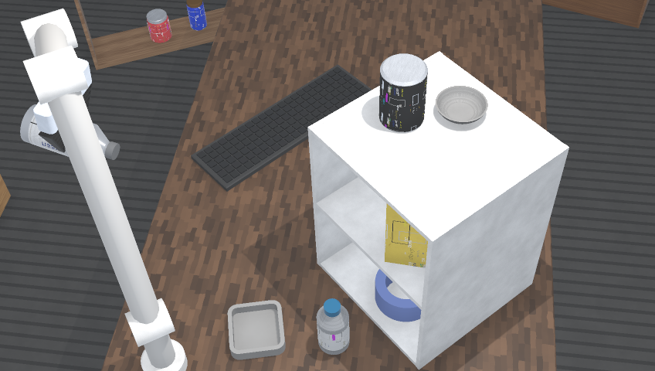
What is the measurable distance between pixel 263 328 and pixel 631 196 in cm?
143.7

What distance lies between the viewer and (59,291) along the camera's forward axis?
2402 millimetres

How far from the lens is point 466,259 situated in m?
1.353

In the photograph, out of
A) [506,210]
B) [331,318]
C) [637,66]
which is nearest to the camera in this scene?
[506,210]

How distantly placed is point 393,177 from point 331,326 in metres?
0.324

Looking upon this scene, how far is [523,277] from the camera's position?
158.3 centimetres

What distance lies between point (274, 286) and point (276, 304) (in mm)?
59

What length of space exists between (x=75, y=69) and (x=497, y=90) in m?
1.141

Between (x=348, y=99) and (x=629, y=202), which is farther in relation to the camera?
(x=629, y=202)

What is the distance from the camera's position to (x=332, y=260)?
66.01 inches

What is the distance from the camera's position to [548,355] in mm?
1537

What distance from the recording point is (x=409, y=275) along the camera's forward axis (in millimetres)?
1421

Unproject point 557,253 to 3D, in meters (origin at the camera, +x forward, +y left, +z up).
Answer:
(2.433, -0.658, -0.194)

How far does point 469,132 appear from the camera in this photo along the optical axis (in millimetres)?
1371

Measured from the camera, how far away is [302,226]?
1745 mm

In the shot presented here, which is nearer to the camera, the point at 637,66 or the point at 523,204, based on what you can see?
the point at 523,204

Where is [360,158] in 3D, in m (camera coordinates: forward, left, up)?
(1.342, -0.052, 0.043)
